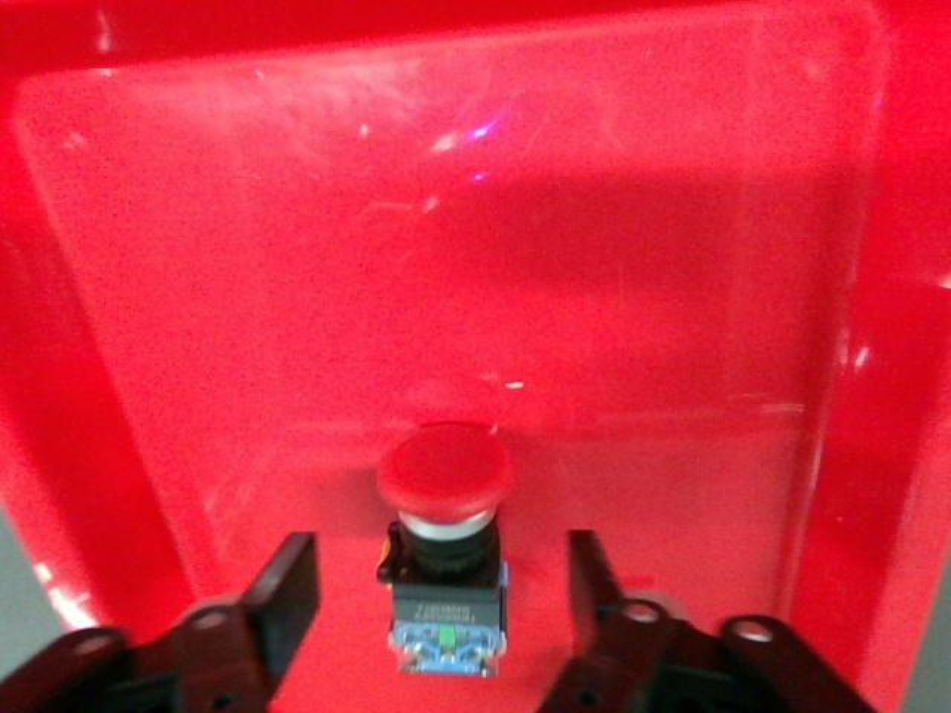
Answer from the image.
### How far must the fingertips go to be at the red-capped button near [448, 474]?
(A) 0.7 centimetres (B) 3.2 centimetres (C) 1.2 centimetres (D) 1.9 centimetres
(B)

